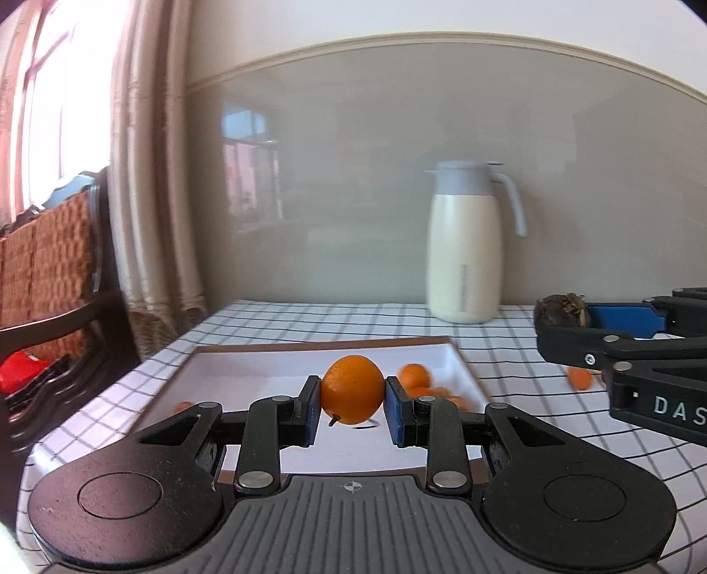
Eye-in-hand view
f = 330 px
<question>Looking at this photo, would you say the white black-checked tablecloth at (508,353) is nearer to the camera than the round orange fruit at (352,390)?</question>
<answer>no</answer>
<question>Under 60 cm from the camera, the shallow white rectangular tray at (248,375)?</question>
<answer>yes</answer>
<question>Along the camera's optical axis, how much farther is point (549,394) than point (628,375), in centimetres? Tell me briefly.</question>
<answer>That's about 25.2 cm.</answer>
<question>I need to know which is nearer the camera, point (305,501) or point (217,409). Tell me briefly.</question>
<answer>Point (305,501) is the nearer one.</answer>
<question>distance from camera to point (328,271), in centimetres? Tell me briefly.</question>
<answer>69.5 cm or so.</answer>
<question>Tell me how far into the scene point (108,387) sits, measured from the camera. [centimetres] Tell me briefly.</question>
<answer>64.5 cm or so.</answer>
